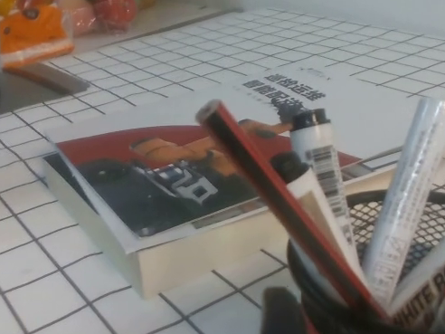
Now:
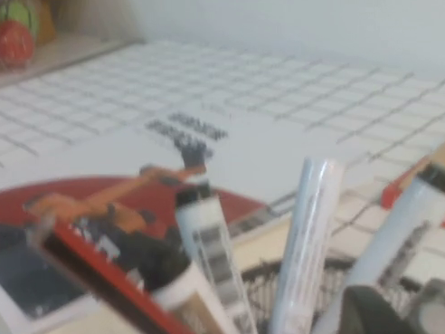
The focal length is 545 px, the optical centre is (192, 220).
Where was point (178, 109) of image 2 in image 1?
[276, 72]
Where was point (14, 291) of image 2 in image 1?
[123, 214]
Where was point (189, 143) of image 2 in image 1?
[286, 102]
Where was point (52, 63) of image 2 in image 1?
[151, 26]
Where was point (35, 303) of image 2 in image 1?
[142, 225]
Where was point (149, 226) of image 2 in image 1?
hidden
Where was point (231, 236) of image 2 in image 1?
hidden
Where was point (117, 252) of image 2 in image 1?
[214, 191]
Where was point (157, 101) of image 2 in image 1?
[253, 65]
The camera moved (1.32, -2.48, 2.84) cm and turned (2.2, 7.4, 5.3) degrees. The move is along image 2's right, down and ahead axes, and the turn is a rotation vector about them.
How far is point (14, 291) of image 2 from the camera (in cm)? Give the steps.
Same point in image 1: (123, 214)
Lens distortion: small
Without the rotation = (123, 214) rotated by (-2.2, -7.4, -5.3) degrees = (51, 245)
Disparity in y = 245 - 291 = -46 px
Pixels from centre = 245 - 220 = 25 px
Depth = (focal length * move down - pixels from centre * move ahead) / disparity = (545 * (-2.48) - 25 * 2.84) / (-46) = (-1351.6 - 71) / (-46) = -1422.6 / (-46) = 30.9 cm
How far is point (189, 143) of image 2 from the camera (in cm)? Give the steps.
Same point in image 1: (286, 102)
Lens distortion: small
Without the rotation = (286, 102) rotated by (-2.2, -7.4, -5.3) degrees = (204, 120)
Disparity in y = 120 - 143 = -23 px
Pixels from centre = 120 - 220 = -100 px
Depth = (focal length * move down - pixels from centre * move ahead) / disparity = (545 * (-2.48) - (-100) * 2.84) / (-23) = (-1351.6 - (-284)) / (-23) = -1067.6 / (-23) = 46.4 cm
